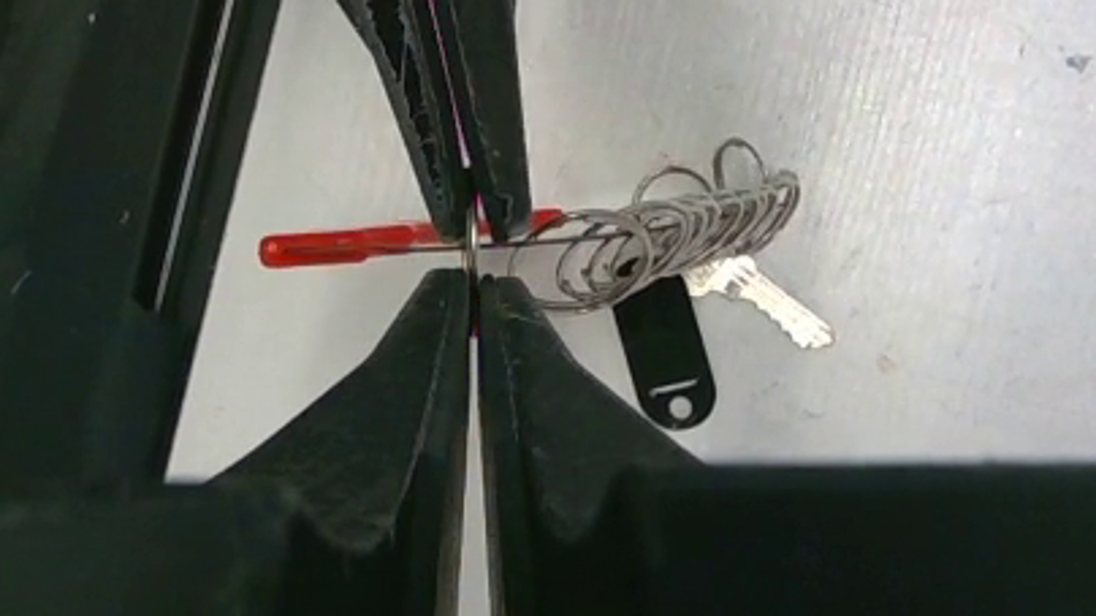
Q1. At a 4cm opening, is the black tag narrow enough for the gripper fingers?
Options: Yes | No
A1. Yes

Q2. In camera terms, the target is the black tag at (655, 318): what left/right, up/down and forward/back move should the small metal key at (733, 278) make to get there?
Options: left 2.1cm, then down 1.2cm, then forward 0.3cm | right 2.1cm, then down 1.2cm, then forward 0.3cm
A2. left 2.1cm, then down 1.2cm, then forward 0.3cm

